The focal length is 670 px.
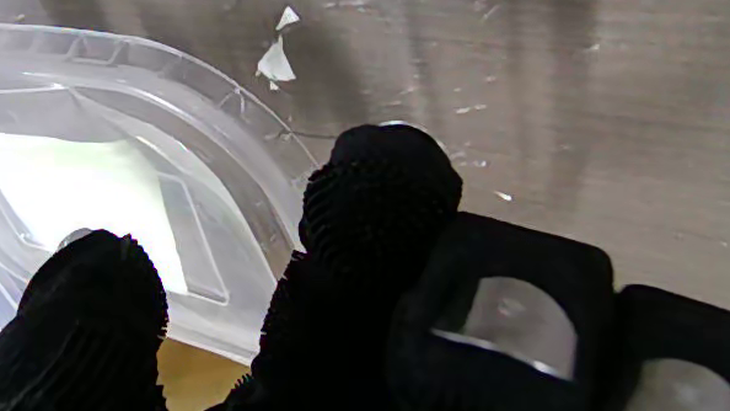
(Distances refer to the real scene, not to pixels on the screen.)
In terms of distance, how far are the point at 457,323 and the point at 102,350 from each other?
0.176 feet

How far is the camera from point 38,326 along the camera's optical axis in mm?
105

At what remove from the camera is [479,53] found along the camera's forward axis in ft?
0.577

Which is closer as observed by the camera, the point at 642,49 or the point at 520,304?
the point at 520,304

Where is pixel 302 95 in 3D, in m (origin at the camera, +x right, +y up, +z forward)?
(-0.020, 0.035, 0.212)

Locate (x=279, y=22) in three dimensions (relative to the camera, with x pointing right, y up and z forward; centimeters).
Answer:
(-2.5, 5.4, 19.3)

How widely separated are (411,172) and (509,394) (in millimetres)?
38

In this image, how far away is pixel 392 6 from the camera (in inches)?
6.87

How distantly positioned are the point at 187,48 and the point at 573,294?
16.1cm

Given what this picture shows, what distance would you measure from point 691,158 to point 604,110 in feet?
0.076

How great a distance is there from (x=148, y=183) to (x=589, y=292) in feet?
0.443

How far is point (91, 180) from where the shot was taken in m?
0.210

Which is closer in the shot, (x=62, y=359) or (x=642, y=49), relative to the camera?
(x=62, y=359)

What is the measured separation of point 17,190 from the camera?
23.3cm

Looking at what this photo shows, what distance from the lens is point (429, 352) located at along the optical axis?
8.8 cm

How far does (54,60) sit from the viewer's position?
179 mm

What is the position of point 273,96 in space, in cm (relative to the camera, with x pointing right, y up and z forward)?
(-3.1, 3.6, 21.7)

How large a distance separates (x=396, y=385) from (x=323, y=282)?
0.023 metres

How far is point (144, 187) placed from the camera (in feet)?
0.643

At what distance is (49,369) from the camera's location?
96 millimetres
